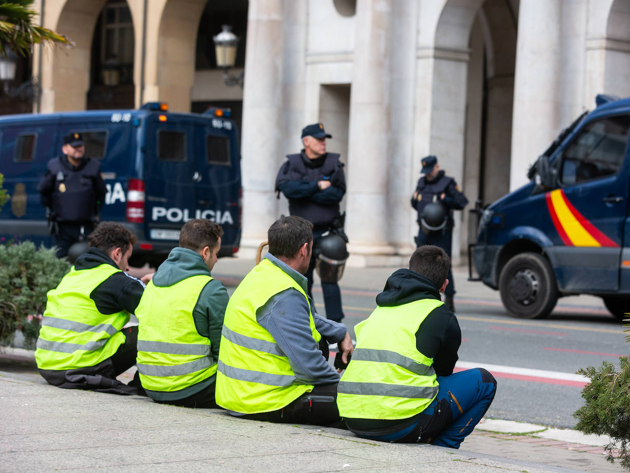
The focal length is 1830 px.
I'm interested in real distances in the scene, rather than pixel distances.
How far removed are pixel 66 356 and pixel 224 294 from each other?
1.45m

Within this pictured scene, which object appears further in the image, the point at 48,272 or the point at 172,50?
the point at 172,50

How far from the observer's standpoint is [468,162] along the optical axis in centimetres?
3901

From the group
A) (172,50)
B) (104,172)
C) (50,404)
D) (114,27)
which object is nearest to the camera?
(50,404)

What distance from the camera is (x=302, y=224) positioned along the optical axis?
9260 millimetres

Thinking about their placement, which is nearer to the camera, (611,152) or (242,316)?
(242,316)

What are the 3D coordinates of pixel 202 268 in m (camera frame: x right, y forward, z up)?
(-0.63, 10.11, -0.18)

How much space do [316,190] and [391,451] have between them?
8.73 m

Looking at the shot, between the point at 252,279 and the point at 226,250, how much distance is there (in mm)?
18403

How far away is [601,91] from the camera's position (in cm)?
2960

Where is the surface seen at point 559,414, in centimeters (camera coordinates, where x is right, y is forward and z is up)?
(163, 1220, -119)

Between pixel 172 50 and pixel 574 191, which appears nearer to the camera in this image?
pixel 574 191

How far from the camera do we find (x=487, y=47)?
40892 millimetres

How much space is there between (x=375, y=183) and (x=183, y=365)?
2453 centimetres

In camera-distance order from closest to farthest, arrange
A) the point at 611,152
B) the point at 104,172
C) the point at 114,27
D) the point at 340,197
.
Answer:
the point at 340,197 < the point at 611,152 < the point at 104,172 < the point at 114,27

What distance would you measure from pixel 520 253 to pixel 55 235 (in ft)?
18.0

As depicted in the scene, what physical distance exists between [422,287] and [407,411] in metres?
0.59

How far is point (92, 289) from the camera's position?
426 inches

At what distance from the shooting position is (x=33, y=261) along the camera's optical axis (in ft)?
44.2

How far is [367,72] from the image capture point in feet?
112

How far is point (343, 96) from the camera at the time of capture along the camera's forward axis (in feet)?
122

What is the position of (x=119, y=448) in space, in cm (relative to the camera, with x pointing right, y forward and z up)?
(-83, 781, -91)

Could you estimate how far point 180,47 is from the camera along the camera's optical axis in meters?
44.3
